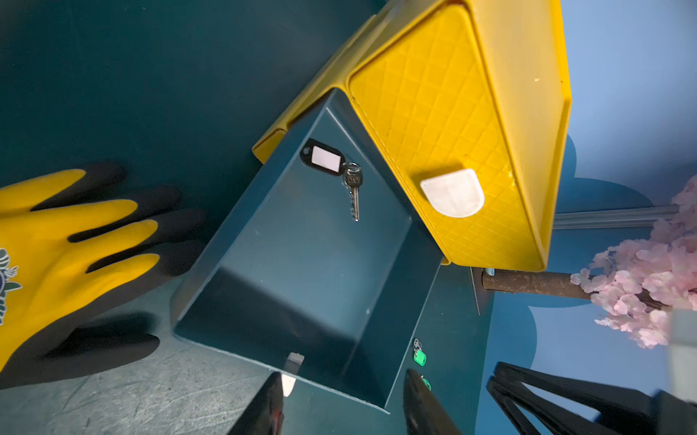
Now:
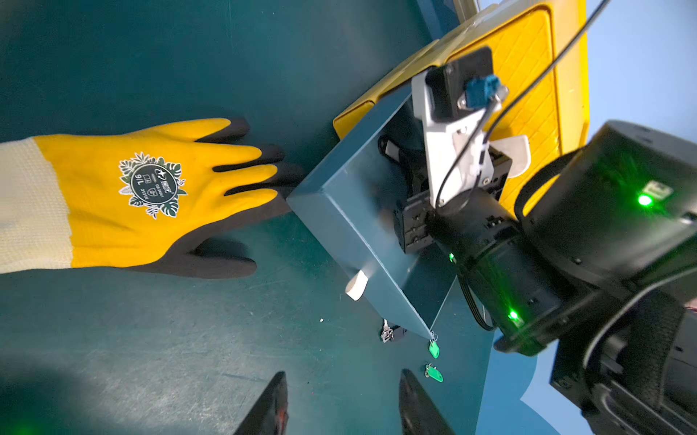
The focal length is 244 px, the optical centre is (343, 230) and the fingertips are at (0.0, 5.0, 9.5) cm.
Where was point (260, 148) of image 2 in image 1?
[136, 198]
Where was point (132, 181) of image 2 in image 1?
out of view
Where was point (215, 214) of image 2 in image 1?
[68, 303]
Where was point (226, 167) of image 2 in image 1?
[86, 233]
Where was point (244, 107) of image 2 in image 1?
[116, 141]
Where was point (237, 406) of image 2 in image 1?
out of view
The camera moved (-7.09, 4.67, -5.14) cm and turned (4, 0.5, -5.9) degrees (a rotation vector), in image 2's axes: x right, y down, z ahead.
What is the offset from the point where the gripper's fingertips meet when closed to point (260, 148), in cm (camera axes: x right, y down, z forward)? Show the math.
Same point in image 1: (136, 198)
Lens distortion: small
Without the rotation = (136, 198) rotated by (-4, -0.5, 5.9) degrees = (138, 194)
Parallax in x = 138 - 260 = -122 px
Pixels from centre = 138 - 343 = -205 px
Depth = (focal length · move right - pixels from centre · move ahead) / parallax = (244 · (-7.09) - (-205) · (-5.14)) / (-122) = (-1729.96 - 1053.7) / (-122) = -2783.66 / (-122) = 22.8 cm
Right of the camera ≈ -7.8 cm
Down from the camera ≈ -7.3 cm
From the fingertips = (right, down, depth) - fingertips = (-7.8, -7.3, 22.8) - (0.0, 5.0, 9.5) = (-7.8, -12.3, 13.3) cm
Would closing now pinch that exact spot? no
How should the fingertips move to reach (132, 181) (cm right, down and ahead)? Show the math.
Same point in image 1: out of view, so can't triangulate
Depth by eye ≈ 16.7 cm
Right of the camera ≈ -14.5 cm
Down from the camera ≈ -3.2 cm
From the fingertips = (right, down, depth) - fingertips = (-14.5, -3.2, 16.7) - (0.0, 5.0, 9.5) = (-14.5, -8.2, 7.2) cm
Would closing now pinch that exact spot? no
